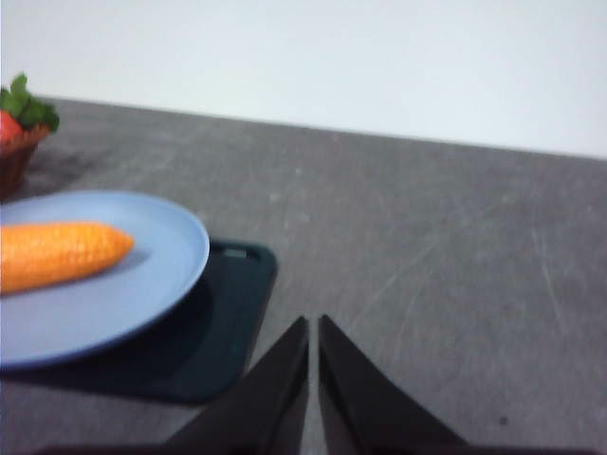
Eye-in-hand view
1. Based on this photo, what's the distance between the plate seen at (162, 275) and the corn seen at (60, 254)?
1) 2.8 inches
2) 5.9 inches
1)
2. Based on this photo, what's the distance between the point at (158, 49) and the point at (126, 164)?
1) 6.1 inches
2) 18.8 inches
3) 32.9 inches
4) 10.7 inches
4)
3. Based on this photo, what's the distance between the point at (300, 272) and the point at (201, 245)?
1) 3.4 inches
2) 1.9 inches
1)
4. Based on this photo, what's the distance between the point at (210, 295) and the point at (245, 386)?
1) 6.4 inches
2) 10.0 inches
2)
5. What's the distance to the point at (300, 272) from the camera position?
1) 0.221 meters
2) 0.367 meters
2)
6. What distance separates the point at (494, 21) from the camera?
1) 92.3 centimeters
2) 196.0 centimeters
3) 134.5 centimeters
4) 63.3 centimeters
4)
